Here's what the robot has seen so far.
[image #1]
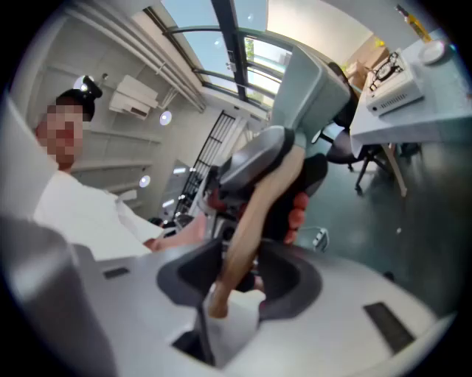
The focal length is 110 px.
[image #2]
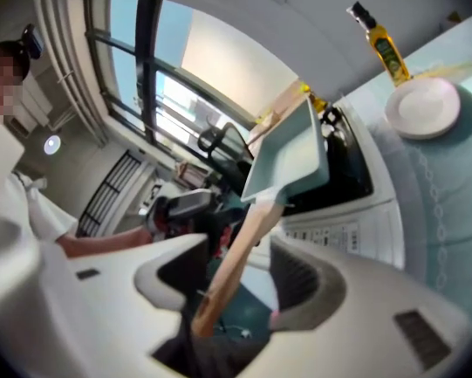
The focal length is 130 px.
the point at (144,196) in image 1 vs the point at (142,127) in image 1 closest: point at (142,127) in image 1
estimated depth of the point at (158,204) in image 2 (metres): 0.23
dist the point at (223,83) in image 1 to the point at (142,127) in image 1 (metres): 3.96
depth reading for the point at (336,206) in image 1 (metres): 1.04
